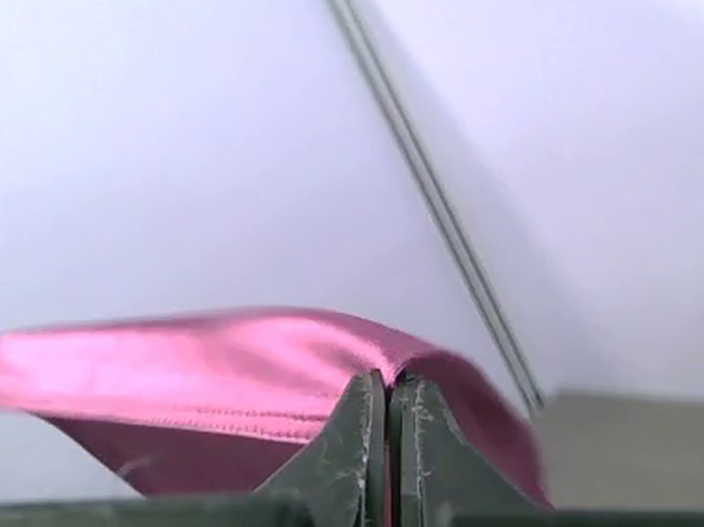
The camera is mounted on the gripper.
Input: What distance separates point (133, 138) from point (485, 90)? I need it in cm.
Output: 46.3 centimetres
Input: Point (561, 391) vs point (133, 138): how much deeper into the scene is the first? I need it in cm.
Output: 17.2 centimetres
Input: 50 centimetres — is point (485, 90) closer than that to the camera?
Output: nope
